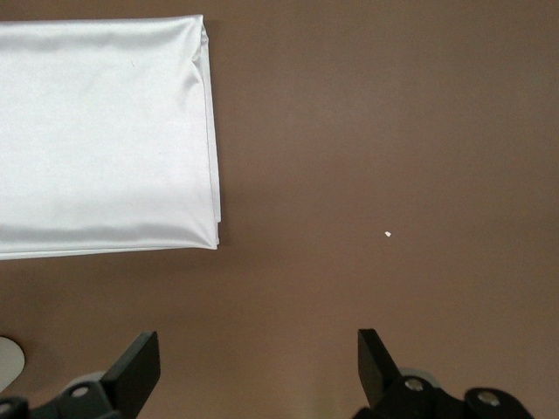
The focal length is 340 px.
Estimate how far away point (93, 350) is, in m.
0.586
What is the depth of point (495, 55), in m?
0.520
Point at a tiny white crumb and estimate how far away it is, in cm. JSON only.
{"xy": [387, 234], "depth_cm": 56.6}
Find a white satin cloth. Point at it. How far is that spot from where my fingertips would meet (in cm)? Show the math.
Where the fingertips would meet: pixel (259, 333), depth ≈ 16.4 cm
White satin cloth: pixel (105, 131), depth ≈ 51.4 cm
Forward = object depth − fingertip depth = 51.4 − 16.4 = 35.0 cm
Right of the fingertips ≈ -25.9 cm
Down from the fingertips ≈ -18.2 cm
Straight-line distance = √(forward² + right² + down²) = √(35.0² + (-25.9)² + (-18.2)²) = 47.2 cm
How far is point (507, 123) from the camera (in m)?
0.539
